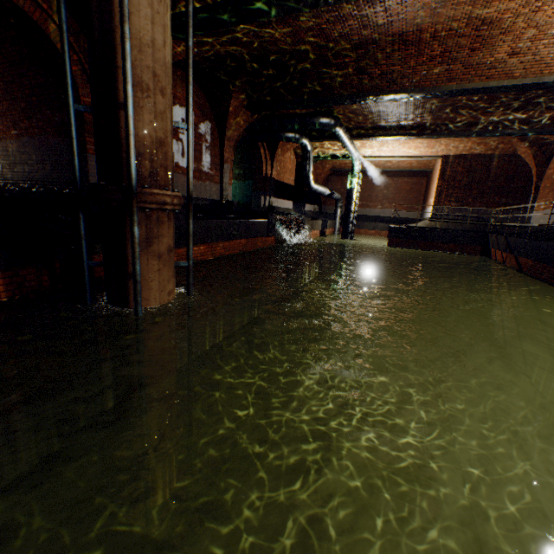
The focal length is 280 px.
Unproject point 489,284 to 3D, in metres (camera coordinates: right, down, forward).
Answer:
(10.46, 0.36, 13.64)

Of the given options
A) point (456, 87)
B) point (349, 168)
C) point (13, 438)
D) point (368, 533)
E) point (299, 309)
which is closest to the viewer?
point (13, 438)

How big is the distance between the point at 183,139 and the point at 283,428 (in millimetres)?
9877

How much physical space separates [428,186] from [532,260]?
50.8ft

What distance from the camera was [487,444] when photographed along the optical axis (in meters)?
7.04

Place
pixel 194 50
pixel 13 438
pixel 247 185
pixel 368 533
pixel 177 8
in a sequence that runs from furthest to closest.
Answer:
pixel 247 185
pixel 194 50
pixel 177 8
pixel 368 533
pixel 13 438

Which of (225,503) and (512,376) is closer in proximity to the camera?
(225,503)

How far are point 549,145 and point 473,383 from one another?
515 inches

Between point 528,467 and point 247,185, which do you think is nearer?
point 528,467

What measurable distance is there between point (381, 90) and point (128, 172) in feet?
29.6

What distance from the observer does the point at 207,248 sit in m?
8.41

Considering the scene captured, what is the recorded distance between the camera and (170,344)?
4.70 metres

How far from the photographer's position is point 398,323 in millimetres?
15266

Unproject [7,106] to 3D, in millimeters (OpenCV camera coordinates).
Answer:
(-8616, -5463, 8852)

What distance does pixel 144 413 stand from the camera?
4.27 metres

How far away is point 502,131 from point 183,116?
43.1ft

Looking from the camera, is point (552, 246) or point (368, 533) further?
point (552, 246)

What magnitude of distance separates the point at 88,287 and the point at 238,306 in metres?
6.73

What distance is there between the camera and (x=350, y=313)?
16234 mm

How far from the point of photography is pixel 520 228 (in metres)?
15.9

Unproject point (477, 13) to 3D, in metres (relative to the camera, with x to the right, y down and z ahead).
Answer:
(4.27, -5.62, 5.90)

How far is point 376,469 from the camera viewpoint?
6.32 metres

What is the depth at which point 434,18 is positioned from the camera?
6137 millimetres
